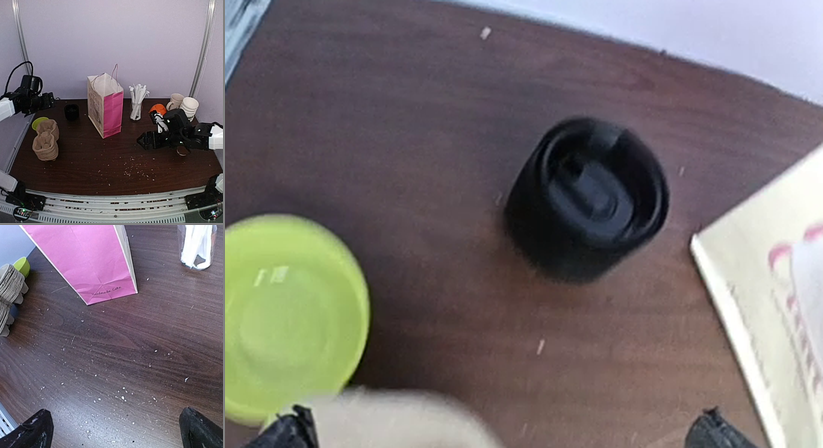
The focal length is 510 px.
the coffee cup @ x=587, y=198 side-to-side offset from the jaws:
52 millimetres right
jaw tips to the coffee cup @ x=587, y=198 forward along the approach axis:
217 millimetres
